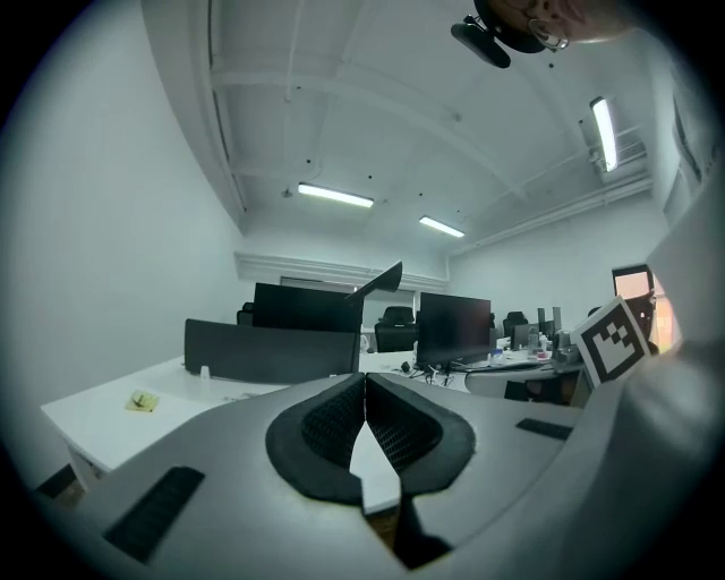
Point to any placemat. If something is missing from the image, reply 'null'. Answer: null
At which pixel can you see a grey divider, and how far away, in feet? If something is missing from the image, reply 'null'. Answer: 272,351, 2.2 ft
